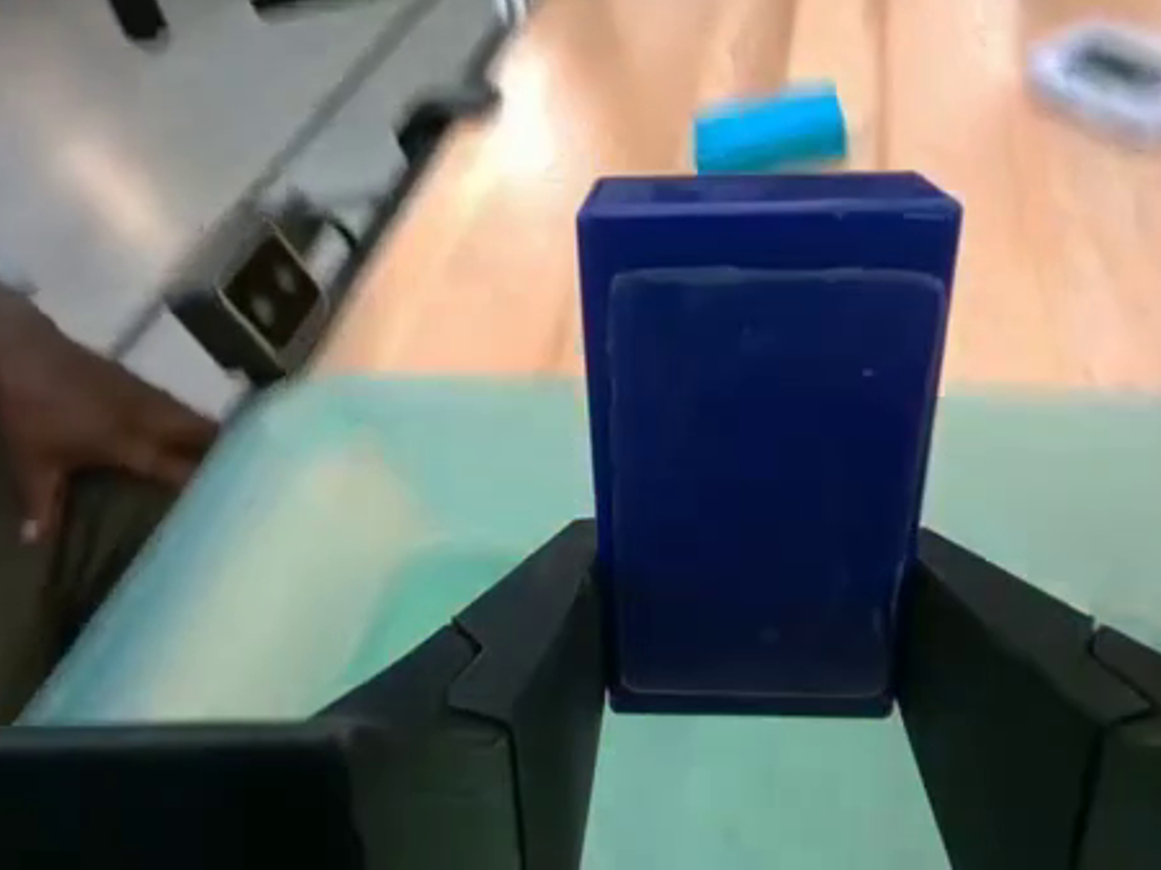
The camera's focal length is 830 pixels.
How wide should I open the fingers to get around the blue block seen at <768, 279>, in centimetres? 3.3 cm
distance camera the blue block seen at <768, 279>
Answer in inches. 3.0 in
